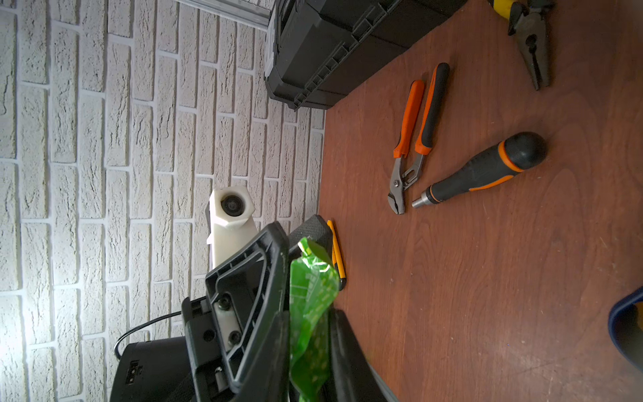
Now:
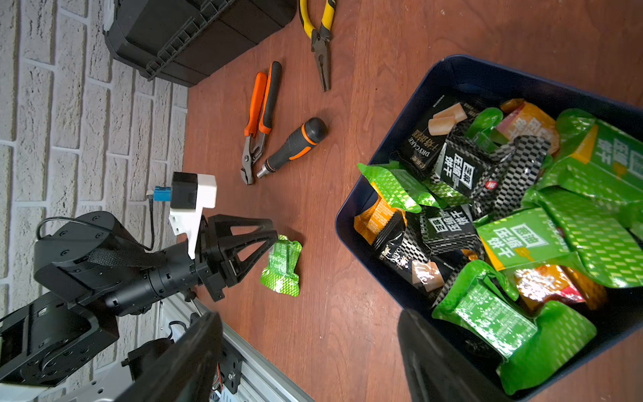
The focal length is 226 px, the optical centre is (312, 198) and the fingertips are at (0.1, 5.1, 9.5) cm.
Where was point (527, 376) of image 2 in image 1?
out of view
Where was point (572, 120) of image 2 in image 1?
out of view
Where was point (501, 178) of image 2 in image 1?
out of view
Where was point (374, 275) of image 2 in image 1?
out of view
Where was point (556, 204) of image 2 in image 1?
out of view
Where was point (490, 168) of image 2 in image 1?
out of view
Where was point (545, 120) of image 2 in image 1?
out of view
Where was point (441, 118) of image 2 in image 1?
out of view
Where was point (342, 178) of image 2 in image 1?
[585, 226]
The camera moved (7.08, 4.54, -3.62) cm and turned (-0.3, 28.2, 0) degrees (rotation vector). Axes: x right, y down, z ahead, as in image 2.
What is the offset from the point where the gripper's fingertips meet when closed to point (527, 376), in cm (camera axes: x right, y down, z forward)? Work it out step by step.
Match in image 1: out of view, so can't triangulate
Depth ≈ 15.5 cm
Right of the camera ≈ 14.9 cm
Down from the camera ≈ 11.5 cm
From the fingertips = (right, down, depth) − fingertips = (14.9, 11.5, 15.5) − (0.1, 5.1, 9.5) = (14.8, 6.4, 6.0) cm
Between the fingers? no
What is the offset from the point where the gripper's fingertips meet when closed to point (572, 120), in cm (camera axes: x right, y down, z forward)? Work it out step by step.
Match in image 1: out of view, so can't triangulate
Depth ≈ 15.7 cm
Right of the camera ≈ 18.2 cm
Down from the camera ≈ -5.1 cm
From the fingertips = (right, down, depth) − fingertips = (18.2, -5.1, 15.7) − (0.1, 5.1, 9.5) = (18.1, -10.2, 6.2) cm
Between the fingers? no
